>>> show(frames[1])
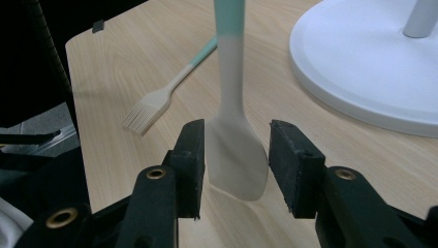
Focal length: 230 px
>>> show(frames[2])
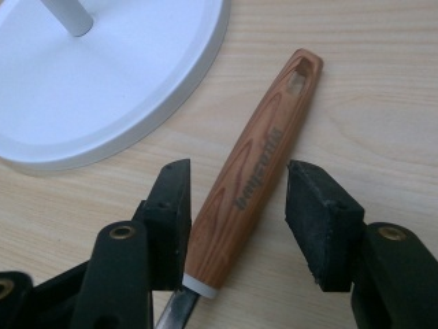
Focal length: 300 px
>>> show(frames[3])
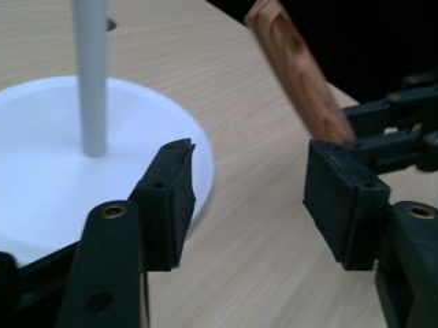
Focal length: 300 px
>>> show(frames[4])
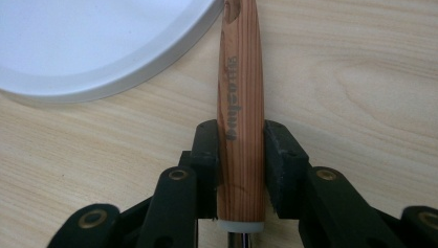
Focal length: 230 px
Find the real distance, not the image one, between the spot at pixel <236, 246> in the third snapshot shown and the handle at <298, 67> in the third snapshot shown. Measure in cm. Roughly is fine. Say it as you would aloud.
fifteen centimetres

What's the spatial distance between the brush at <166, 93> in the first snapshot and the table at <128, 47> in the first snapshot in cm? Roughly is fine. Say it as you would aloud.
fifteen centimetres

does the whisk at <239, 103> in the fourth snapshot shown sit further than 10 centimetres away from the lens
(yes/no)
no

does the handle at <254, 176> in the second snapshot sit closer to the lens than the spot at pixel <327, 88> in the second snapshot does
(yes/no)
yes

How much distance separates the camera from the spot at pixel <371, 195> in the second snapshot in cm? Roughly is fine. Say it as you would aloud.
thirteen centimetres

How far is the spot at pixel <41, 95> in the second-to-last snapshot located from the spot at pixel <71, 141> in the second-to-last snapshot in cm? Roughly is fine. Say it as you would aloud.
seven centimetres

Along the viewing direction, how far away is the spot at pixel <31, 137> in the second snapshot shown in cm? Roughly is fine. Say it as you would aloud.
eighteen centimetres

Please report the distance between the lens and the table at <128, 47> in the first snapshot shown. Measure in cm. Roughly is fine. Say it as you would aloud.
thirty-three centimetres

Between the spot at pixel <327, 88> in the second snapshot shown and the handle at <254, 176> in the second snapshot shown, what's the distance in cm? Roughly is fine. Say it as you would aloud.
six centimetres

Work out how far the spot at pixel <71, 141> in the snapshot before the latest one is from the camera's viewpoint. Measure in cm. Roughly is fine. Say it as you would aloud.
twenty-six centimetres

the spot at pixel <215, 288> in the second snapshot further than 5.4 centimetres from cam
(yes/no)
yes

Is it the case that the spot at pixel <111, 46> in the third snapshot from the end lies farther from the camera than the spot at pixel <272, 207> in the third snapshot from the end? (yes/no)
yes

